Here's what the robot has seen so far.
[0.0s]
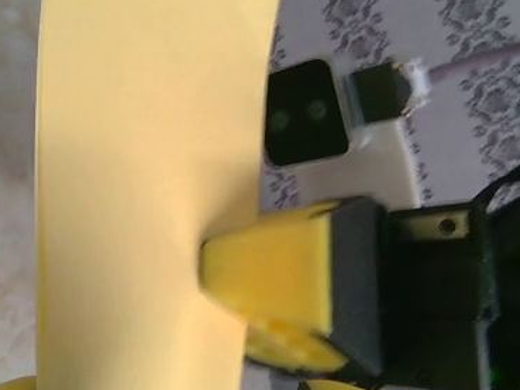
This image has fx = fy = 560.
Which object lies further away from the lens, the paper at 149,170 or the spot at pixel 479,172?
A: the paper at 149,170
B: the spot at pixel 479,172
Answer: B
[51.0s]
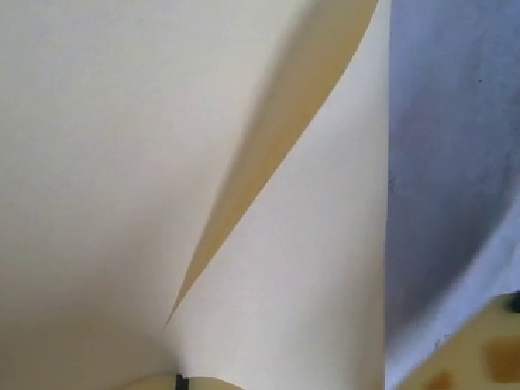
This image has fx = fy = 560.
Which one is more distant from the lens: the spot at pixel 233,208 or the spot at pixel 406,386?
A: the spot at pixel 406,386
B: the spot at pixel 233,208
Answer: A
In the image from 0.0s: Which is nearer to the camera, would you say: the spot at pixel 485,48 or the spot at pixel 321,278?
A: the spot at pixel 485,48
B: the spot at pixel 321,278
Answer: B
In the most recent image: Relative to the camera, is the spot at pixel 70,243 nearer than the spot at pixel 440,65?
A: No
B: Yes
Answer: B
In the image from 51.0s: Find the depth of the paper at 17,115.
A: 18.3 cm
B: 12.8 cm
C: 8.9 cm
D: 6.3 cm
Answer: D
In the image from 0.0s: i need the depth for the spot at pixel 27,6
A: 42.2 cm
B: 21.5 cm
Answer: A
